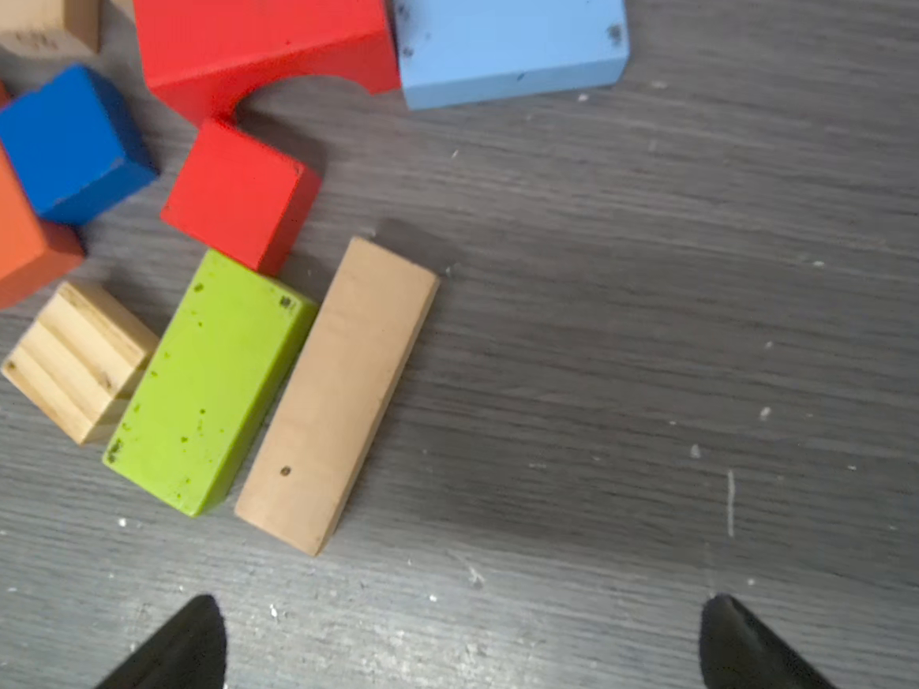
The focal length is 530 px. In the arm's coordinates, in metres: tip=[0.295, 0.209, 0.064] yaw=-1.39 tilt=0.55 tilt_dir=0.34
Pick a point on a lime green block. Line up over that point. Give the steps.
Lime green block: at (210, 381)
Where the gripper would land: (484, 527)
Gap right in the image ≈ -0.070 m
Gap up in the image ≈ 0.038 m
Image right, in the arm's axes = (cos(yaw), sin(yaw)) = (cos(-1.39), sin(-1.39)) = (0.180, -0.984)
Image up, in the arm's axes = (-sin(yaw), cos(yaw)) = (0.984, 0.180)
Move = gap right * image right + gap up * image up = -0.070 * (0.180, -0.984) + 0.038 * (0.984, 0.180) = (0.025, 0.076) m
Target = tip + move = (0.295, 0.209) + (0.025, 0.076) = (0.320, 0.285) m
Length of the move = sqrt(0.025^2 + 0.076^2) = 0.080 m
Already lined up (within 0.02 m)? 0.080 >= 0.02, so no
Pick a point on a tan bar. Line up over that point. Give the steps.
Tan bar: at (335, 398)
Where the gripper would land: (484, 527)
Gap right in the image ≈ -0.036 m
Gap up in the image ≈ 0.034 m
Image right, in the arm's axes = (cos(yaw), sin(yaw)) = (cos(-1.39), sin(-1.39)) = (0.180, -0.984)
Image up, in the arm's axes = (-sin(yaw), cos(yaw)) = (0.984, 0.180)
Move = gap right * image right + gap up * image up = -0.036 * (0.180, -0.984) + 0.034 * (0.984, 0.180) = (0.027, 0.042) m
Target = tip + move = (0.295, 0.209) + (0.027, 0.042) = (0.322, 0.251) m
Length of the move = sqrt(0.027^2 + 0.042^2) = 0.050 m
Already lined up (within 0.02 m)? 0.050 >= 0.02, so no
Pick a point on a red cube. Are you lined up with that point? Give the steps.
Red cube: at (241, 196)
Where the gripper would land: (484, 527)
Gap right in the image ≈ -0.062 m
Gap up in the image ≈ 0.084 m
Image right, in the arm's axes = (cos(yaw), sin(yaw)) = (cos(-1.39), sin(-1.39)) = (0.180, -0.984)
Image up, in the arm's axes = (-sin(yaw), cos(yaw)) = (0.984, 0.180)
Move = gap right * image right + gap up * image up = -0.062 * (0.180, -0.984) + 0.084 * (0.984, 0.180) = (0.071, 0.076) m
Target = tip + move = (0.295, 0.209) + (0.071, 0.076) = (0.366, 0.285) m
Length of the move = sqrt(0.071^2 + 0.076^2) = 0.104 m
Lined up (within 0.02 m)? 0.104 >= 0.02, so no
